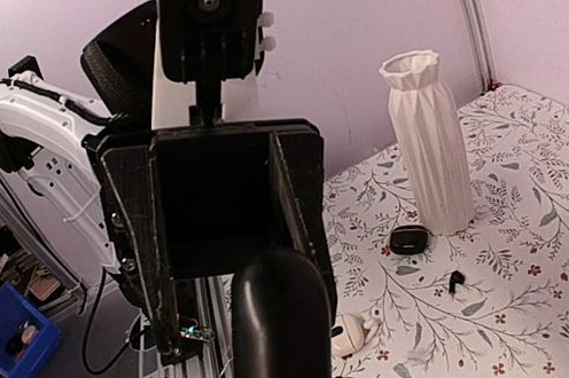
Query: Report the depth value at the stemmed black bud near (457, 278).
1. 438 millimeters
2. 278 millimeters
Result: 1
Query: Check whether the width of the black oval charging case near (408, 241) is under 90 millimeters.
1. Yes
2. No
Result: 1
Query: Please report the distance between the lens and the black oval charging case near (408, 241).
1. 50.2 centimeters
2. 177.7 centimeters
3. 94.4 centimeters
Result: 1
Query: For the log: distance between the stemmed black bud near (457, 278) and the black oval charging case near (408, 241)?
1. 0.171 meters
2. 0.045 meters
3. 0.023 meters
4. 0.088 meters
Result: 4
